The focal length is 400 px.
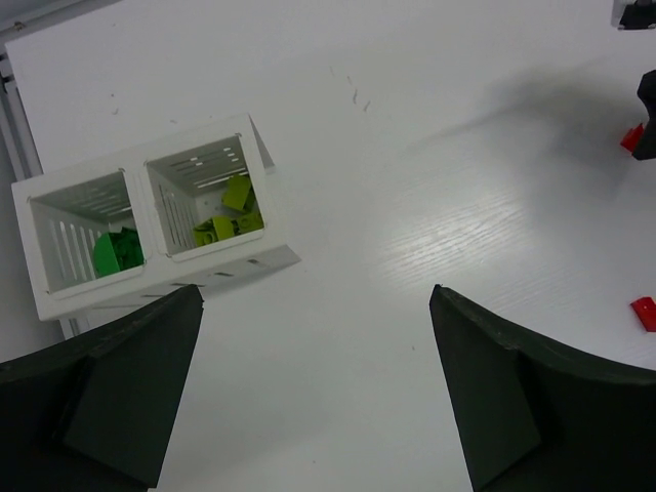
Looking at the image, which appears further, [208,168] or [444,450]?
[444,450]

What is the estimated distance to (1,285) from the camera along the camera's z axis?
455 millimetres

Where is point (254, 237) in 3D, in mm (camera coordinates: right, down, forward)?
(-55, -7, 289)

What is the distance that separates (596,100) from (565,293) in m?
0.214

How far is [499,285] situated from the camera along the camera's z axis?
16.06 inches

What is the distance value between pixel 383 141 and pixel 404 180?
0.048 meters

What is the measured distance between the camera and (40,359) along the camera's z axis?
0.271ft

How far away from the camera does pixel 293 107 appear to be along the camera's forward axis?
440 millimetres

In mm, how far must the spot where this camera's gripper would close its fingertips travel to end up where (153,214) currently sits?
193

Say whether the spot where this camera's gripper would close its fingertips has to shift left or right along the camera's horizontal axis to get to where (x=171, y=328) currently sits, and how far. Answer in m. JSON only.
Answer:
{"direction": "left", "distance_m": 0.043}

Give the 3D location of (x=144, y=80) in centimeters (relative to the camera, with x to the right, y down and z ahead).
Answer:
(-21.2, -18.7, 44.9)

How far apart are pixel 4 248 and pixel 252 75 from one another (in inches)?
14.33

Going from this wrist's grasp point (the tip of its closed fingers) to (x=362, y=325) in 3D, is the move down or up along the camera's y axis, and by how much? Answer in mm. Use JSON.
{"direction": "down", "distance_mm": 61}

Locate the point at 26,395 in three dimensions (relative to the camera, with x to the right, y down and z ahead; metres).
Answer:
(-0.050, 0.024, 0.065)

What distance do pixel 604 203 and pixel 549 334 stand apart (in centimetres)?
15.0

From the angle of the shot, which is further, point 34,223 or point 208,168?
point 208,168

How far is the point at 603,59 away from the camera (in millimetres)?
438

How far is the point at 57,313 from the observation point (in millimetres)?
283

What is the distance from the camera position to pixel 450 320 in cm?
12.6

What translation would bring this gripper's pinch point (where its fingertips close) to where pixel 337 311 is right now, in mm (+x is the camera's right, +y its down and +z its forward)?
(13, 47, 259)

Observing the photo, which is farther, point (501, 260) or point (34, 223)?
point (501, 260)

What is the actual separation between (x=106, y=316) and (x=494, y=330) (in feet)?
1.381

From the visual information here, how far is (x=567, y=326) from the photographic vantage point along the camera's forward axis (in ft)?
1.314

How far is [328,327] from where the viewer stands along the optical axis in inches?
16.01

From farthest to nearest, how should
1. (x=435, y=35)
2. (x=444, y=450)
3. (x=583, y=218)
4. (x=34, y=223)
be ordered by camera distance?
(x=435, y=35)
(x=583, y=218)
(x=444, y=450)
(x=34, y=223)

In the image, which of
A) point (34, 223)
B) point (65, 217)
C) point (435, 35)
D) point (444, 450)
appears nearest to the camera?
point (34, 223)

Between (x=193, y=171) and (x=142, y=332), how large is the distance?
259mm
